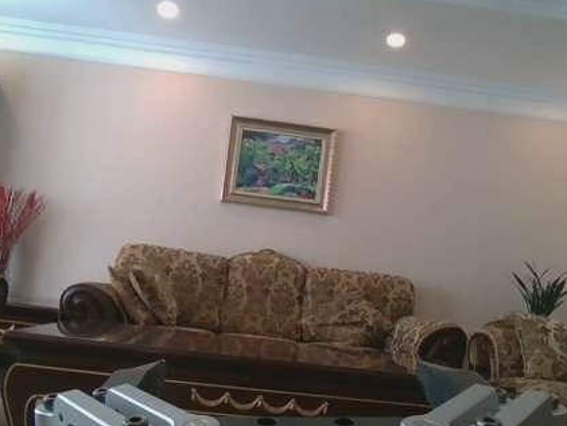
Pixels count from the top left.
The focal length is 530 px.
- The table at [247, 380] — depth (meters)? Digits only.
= 1.68
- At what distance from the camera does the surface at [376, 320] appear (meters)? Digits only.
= 3.32
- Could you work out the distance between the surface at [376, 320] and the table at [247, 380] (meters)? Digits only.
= 1.79
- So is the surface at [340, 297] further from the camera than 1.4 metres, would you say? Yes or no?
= Yes
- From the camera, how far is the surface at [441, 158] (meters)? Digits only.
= 4.03
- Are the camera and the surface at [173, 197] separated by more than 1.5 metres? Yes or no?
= Yes
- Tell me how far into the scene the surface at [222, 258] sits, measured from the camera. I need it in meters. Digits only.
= 3.55
